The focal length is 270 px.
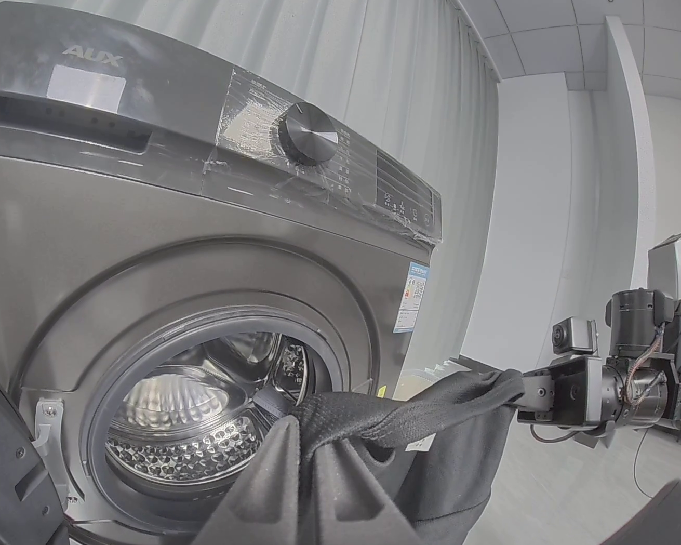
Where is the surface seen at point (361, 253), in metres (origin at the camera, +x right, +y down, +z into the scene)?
(0.026, -0.023, 0.322)

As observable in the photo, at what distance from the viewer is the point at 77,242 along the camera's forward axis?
0.423ft

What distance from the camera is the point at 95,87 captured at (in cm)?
10.9

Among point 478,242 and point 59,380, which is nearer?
point 59,380

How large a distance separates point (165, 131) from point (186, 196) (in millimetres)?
50

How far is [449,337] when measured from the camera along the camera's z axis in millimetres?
2130

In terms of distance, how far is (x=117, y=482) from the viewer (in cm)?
18.6

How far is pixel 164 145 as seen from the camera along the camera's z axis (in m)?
0.155

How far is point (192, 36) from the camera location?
1.741 feet

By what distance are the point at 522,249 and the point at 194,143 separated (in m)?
2.651

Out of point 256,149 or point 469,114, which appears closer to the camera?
point 256,149

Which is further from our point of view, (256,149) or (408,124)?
(408,124)

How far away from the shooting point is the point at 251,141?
19.7 cm

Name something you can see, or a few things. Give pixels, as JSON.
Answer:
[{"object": "cloth", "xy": [414, 413]}]

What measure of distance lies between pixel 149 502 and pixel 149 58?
1.533 ft

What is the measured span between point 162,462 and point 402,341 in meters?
0.457

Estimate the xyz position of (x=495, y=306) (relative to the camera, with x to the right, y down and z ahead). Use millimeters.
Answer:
(1395, 299, 2275)

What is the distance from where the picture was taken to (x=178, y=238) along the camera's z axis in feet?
0.592
